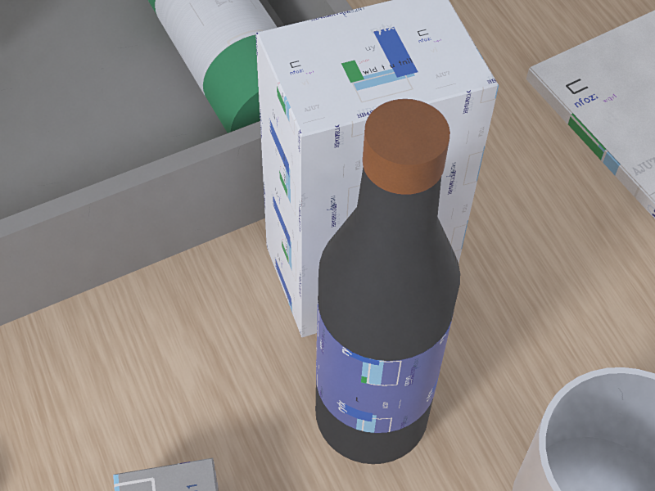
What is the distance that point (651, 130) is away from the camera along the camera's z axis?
26.08 inches

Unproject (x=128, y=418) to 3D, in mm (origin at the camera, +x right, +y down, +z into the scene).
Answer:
(-105, 91, 561)

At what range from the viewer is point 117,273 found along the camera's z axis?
60.5 cm

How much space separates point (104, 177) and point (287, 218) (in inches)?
6.51

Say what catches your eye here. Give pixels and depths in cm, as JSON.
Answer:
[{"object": "box", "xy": [332, 109], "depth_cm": 45.2}]

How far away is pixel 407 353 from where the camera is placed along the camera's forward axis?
451 mm

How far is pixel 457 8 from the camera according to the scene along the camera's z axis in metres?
0.734

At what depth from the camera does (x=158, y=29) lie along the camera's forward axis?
71.3cm

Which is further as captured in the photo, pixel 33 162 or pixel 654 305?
pixel 33 162

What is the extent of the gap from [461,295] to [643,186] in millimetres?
133

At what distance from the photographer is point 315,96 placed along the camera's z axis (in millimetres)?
456

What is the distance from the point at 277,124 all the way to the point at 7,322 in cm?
21.0

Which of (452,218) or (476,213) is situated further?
(476,213)

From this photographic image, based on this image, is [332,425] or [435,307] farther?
[332,425]

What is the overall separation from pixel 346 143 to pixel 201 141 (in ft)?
0.725

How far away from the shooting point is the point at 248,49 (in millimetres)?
623

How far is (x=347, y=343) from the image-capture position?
0.452m

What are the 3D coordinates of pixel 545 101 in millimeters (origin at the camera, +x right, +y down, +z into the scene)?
(141, -93, 688)
